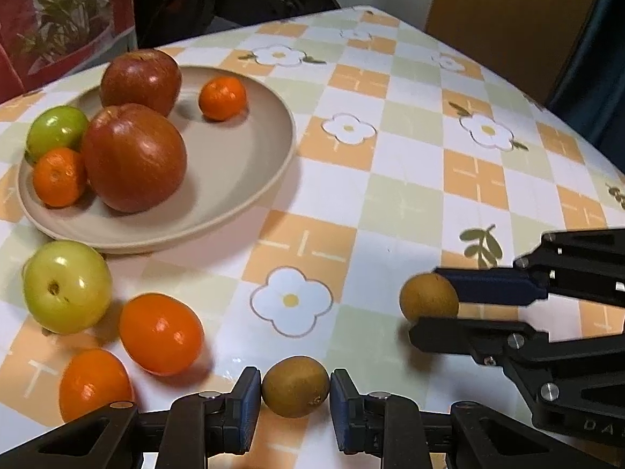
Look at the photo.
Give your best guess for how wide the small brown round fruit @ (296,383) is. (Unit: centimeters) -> 2.7 centimeters or so.
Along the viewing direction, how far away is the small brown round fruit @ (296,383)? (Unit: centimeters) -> 15.2 centimeters from the camera.
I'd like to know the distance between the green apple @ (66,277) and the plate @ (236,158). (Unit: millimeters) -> Best guess: 147 millimeters.
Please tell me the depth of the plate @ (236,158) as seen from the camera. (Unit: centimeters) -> It's 26.6 centimeters away.
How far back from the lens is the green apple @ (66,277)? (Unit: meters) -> Somewhere near 0.164 meters.
